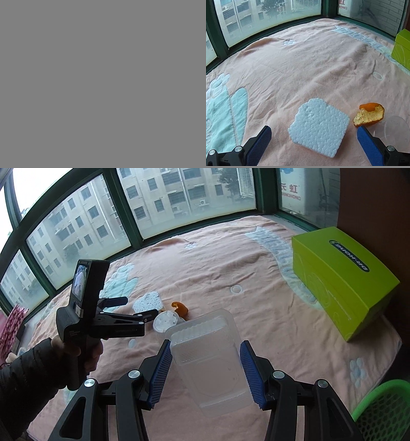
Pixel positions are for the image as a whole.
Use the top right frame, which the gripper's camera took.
The depth of pixel 274,49 is 29.8 cm.
The real-world distance between pixel 276,45 and pixel 325,83 is approximately 22.0 cm.
Looking at pixel 276,45 and pixel 267,152, the camera sits closer to pixel 267,152.
The camera depth at pixel 291,115 is 15.1 cm.
A string stretched from pixel 267,152 to pixel 319,127 would measure 8.0 cm.
From the lens, pixel 296,51 is about 27.8 cm away.
